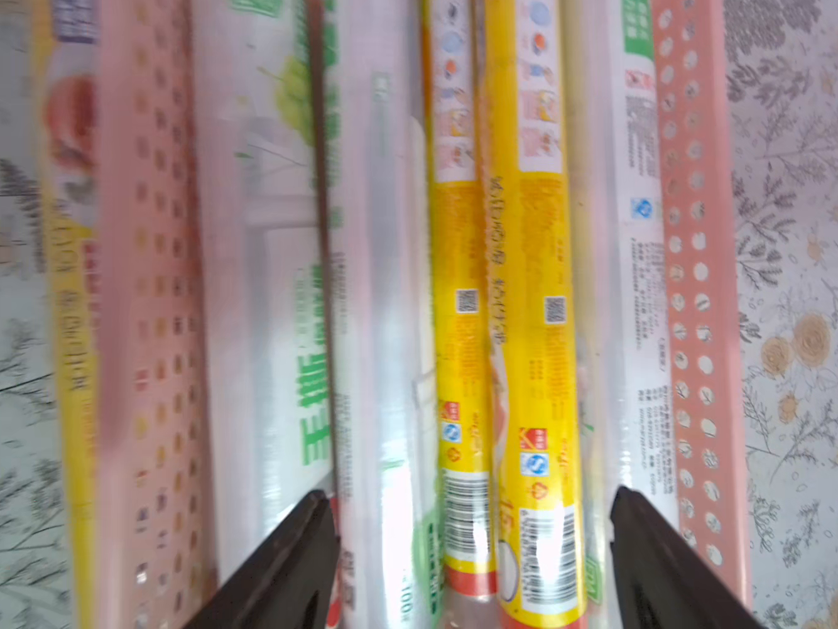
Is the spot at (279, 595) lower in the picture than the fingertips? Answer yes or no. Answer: Yes.
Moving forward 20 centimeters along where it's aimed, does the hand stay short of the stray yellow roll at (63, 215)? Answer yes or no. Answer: No.
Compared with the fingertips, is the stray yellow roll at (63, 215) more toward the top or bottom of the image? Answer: Top.
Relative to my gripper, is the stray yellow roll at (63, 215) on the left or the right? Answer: Left.
